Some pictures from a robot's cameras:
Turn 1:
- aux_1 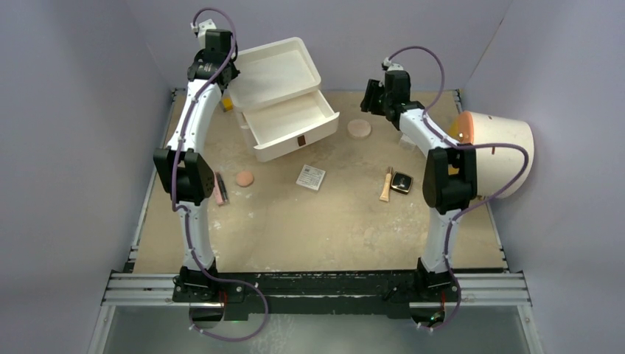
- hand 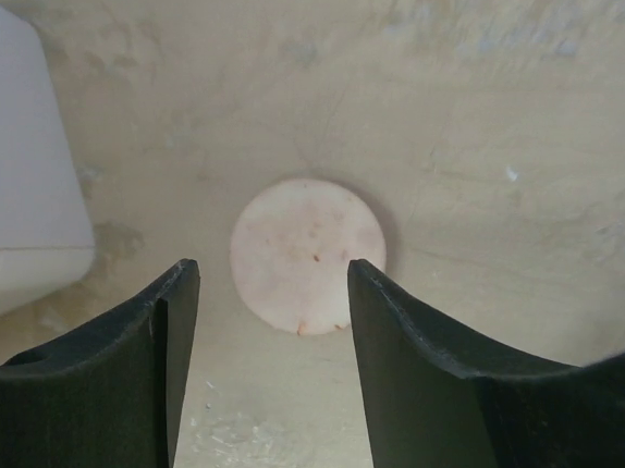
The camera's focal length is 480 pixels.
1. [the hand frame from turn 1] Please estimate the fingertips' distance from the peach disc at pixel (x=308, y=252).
11.0 centimetres in a straight line.
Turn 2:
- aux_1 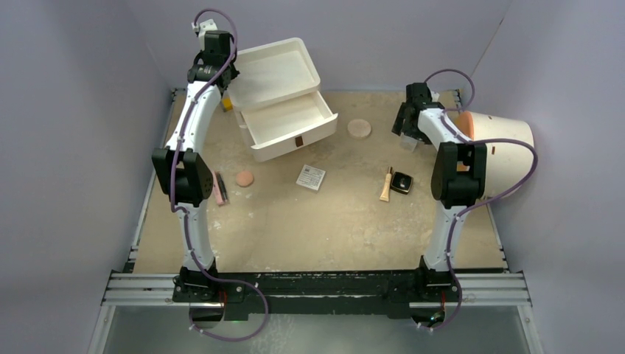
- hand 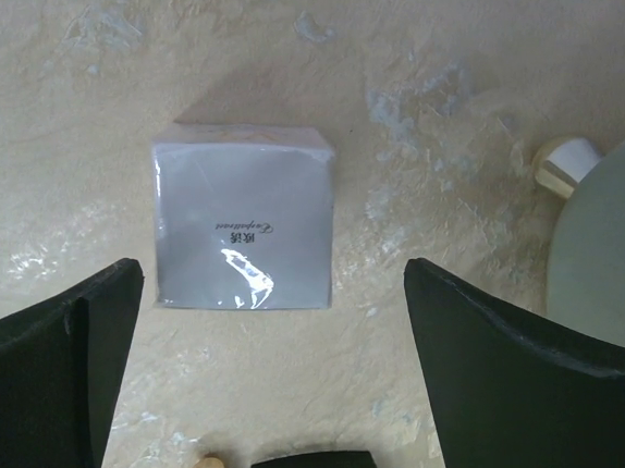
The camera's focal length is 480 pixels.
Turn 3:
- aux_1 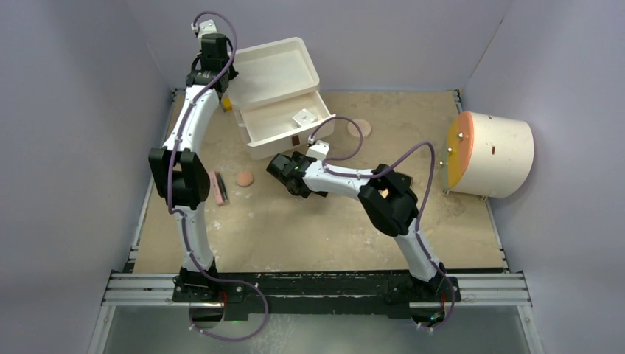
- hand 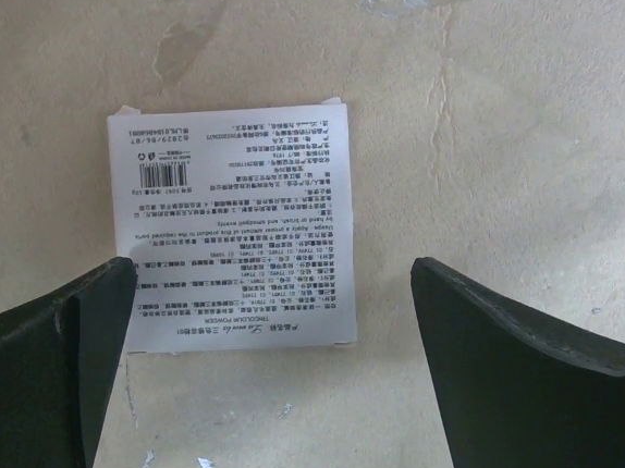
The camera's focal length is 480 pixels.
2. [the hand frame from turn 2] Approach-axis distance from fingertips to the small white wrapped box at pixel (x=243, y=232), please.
The small white wrapped box at pixel (x=243, y=232): 0.8 centimetres.
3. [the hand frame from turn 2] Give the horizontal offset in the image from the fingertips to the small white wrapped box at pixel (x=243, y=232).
0.9 centimetres left, roughly.
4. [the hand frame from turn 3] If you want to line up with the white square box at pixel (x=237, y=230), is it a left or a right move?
Left, no doubt.
